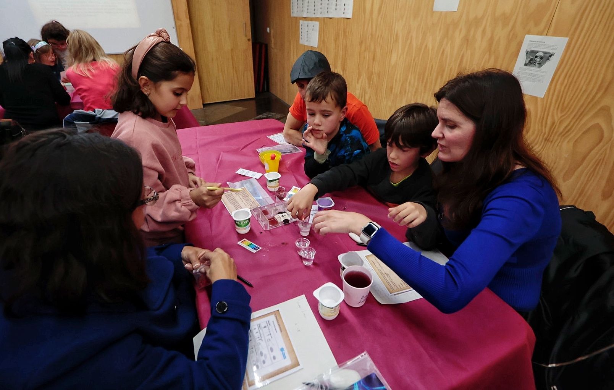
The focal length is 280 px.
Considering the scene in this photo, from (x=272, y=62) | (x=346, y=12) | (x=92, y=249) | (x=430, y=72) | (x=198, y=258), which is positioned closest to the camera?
(x=92, y=249)

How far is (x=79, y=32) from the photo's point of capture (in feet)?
9.11

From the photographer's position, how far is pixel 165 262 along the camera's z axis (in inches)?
37.7

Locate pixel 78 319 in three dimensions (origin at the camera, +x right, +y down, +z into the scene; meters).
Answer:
(-0.50, 0.27, 0.62)

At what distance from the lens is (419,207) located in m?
1.18

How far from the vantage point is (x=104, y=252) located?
2.02 feet

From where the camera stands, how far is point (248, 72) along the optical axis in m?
6.04

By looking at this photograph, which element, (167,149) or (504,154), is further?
(167,149)

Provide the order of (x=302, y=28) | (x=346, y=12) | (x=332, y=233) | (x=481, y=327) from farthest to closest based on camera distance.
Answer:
1. (x=302, y=28)
2. (x=346, y=12)
3. (x=332, y=233)
4. (x=481, y=327)

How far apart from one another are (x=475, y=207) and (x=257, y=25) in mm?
7069

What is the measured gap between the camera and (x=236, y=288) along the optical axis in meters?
0.87

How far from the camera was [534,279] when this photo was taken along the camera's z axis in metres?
1.05

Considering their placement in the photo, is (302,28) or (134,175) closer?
(134,175)

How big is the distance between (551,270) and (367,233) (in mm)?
924

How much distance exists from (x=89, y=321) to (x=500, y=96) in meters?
1.28

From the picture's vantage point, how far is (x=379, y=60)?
2.96 meters

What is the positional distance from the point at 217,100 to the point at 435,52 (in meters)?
4.83

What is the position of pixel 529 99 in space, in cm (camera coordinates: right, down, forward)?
(143, -62, 181)

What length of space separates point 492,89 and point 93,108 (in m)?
3.53

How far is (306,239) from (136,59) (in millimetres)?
1131

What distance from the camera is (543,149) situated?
5.90 ft

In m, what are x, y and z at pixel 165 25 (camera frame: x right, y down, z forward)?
(-2.47, -2.97, 4.93)

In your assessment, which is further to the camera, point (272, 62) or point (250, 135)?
point (272, 62)
